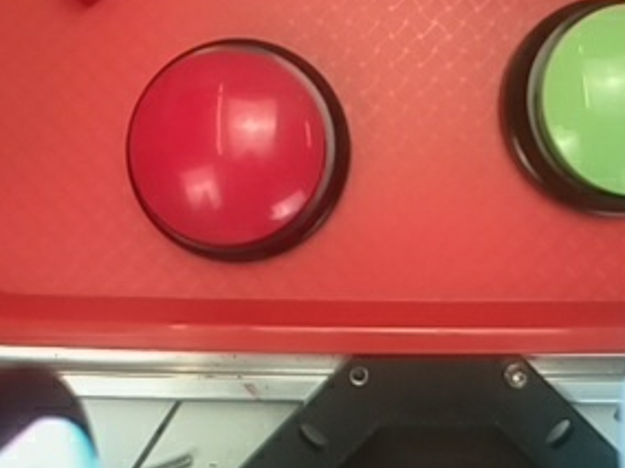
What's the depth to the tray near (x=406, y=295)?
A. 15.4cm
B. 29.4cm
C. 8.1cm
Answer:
B.
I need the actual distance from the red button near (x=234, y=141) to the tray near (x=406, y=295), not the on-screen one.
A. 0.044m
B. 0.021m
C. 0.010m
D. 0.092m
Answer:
D.
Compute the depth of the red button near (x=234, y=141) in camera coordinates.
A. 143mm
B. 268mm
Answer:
B.
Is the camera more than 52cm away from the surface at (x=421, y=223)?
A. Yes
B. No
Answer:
B.
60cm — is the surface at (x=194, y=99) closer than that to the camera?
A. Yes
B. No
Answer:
A.
